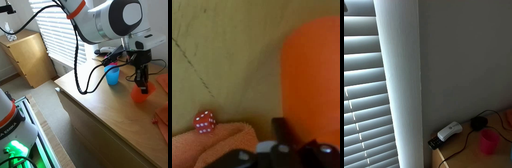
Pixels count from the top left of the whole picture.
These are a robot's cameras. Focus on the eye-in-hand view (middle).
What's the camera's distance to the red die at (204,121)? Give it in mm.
251 millimetres.

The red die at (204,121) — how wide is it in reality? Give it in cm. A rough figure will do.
2 centimetres.

